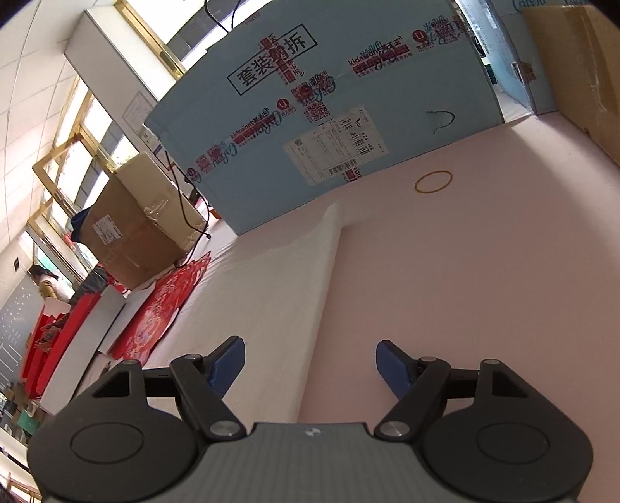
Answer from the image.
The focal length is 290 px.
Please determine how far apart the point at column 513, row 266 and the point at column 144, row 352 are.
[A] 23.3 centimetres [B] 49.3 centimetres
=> B
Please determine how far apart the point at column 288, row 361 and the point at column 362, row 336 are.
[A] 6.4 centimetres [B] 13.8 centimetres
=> A
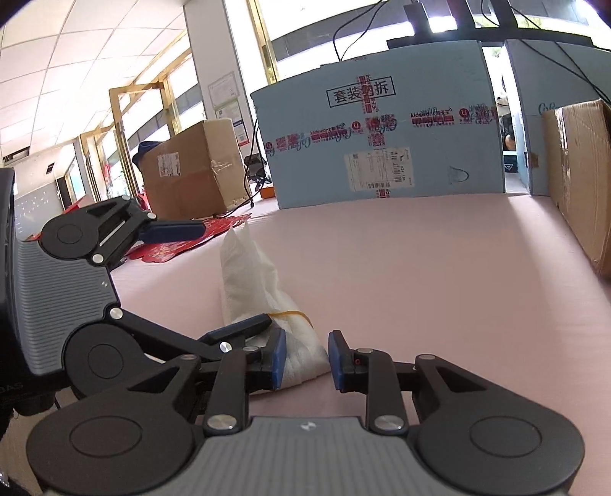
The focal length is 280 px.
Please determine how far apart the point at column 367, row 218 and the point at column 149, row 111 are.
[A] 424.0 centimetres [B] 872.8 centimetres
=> A
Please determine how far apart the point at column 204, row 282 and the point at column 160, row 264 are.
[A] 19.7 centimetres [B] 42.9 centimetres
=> A
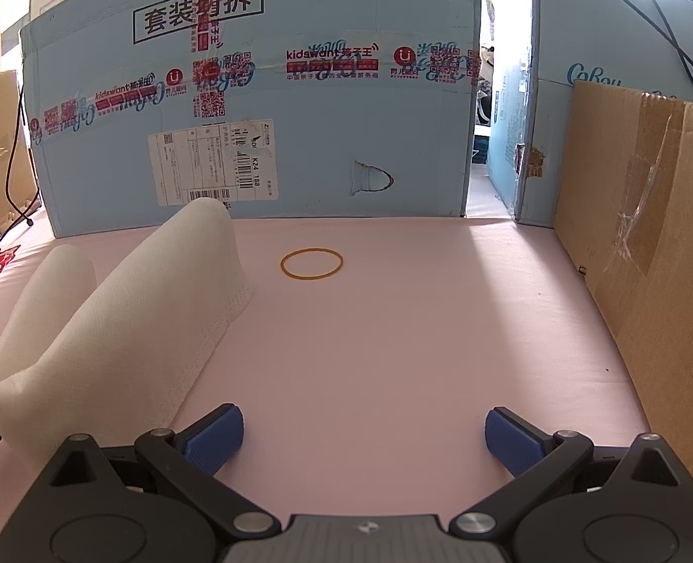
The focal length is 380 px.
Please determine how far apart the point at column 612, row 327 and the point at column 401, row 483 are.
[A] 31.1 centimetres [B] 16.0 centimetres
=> B
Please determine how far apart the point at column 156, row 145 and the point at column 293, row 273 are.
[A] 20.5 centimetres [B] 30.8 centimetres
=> A
